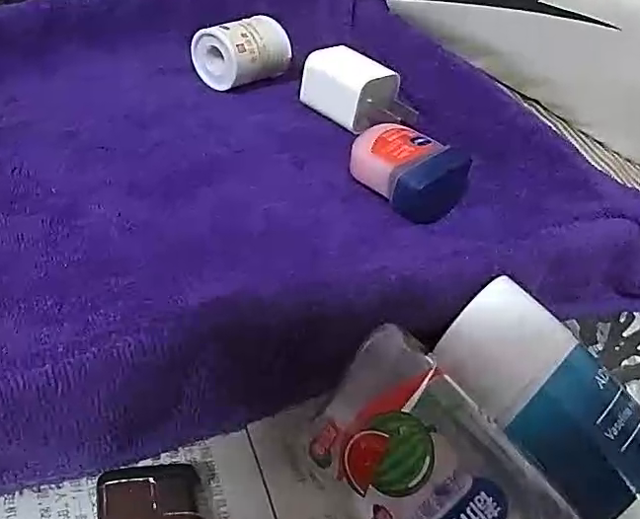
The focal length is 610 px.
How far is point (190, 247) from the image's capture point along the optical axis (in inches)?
6.97

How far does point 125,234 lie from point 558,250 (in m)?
0.125

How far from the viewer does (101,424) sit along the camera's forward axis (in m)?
0.112

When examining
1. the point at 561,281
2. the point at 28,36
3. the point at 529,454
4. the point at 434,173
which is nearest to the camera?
the point at 529,454

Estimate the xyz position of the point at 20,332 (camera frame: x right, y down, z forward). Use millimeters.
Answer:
(-77, 17, 143)

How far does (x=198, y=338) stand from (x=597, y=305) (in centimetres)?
14.4

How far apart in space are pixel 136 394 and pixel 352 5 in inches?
9.30

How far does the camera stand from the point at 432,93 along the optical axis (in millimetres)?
254

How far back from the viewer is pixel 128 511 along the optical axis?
4.38 inches

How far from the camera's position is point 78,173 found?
19.5cm

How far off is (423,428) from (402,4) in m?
0.274

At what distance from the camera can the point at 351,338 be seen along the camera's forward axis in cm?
13.4

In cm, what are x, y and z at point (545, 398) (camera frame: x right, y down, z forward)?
(5.2, 2.8, 13.0)

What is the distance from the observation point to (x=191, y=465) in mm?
123

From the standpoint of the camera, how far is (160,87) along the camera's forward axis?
0.247m

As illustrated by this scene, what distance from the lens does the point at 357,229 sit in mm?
198

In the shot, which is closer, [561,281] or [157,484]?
[157,484]

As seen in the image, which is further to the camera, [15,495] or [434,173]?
[434,173]

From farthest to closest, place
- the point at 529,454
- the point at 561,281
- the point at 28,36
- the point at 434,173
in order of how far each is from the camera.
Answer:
the point at 28,36, the point at 434,173, the point at 561,281, the point at 529,454

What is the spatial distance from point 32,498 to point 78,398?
0.034 metres

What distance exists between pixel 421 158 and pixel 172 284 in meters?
0.094

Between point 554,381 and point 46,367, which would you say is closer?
point 46,367

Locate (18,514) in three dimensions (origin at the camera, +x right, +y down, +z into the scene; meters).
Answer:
(-0.066, 0.055, 0.113)
